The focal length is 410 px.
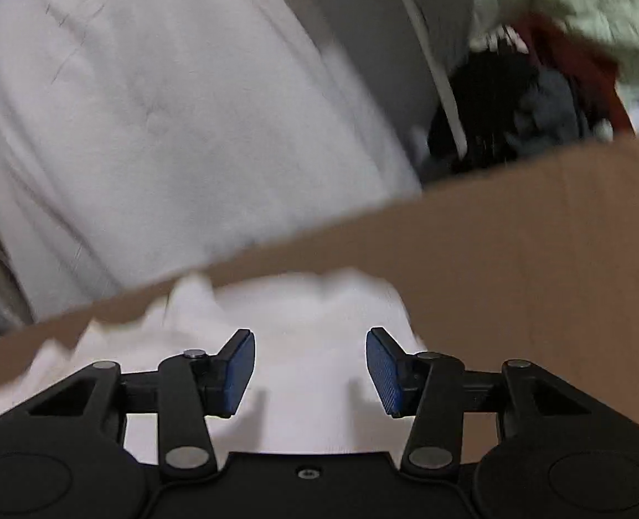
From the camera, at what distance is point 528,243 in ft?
0.982

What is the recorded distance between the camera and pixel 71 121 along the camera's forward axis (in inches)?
22.25

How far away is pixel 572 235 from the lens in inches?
11.18

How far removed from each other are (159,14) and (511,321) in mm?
609

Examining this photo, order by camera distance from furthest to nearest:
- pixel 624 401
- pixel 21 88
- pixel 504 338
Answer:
1. pixel 21 88
2. pixel 504 338
3. pixel 624 401

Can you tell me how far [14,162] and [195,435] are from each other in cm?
78.3

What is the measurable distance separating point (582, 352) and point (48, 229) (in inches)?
33.18

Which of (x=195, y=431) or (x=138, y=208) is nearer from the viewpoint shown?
(x=195, y=431)

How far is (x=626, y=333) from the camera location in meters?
0.204

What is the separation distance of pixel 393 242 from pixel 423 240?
29 mm

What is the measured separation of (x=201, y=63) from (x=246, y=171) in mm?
182

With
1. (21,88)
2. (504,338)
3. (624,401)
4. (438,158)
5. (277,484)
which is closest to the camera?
(277,484)

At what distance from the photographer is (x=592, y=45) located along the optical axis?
1.670ft

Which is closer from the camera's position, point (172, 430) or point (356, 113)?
point (172, 430)

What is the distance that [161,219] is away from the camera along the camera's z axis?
63.6 centimetres

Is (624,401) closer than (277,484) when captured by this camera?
No

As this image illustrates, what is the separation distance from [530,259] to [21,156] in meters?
0.780

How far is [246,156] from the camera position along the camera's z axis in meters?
0.603

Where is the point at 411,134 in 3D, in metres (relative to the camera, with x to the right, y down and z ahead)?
(0.178, -0.239, 0.757)

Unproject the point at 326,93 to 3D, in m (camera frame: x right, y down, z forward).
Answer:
(0.012, -0.261, 0.616)

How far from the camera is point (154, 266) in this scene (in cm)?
65.3

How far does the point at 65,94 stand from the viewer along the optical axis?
0.551 m

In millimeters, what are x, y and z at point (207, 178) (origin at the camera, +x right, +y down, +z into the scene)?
(-172, -124, 616)
